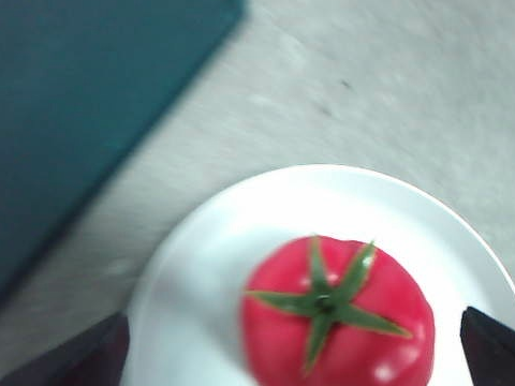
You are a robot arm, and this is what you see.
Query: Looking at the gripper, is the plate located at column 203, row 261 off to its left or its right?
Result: Left.
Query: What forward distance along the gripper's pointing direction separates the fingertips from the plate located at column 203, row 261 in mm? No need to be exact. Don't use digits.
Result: One hundred nineteen millimetres.
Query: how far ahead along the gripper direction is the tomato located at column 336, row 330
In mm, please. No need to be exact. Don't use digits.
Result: Forty-five millimetres.
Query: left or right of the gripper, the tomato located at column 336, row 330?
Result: Right.
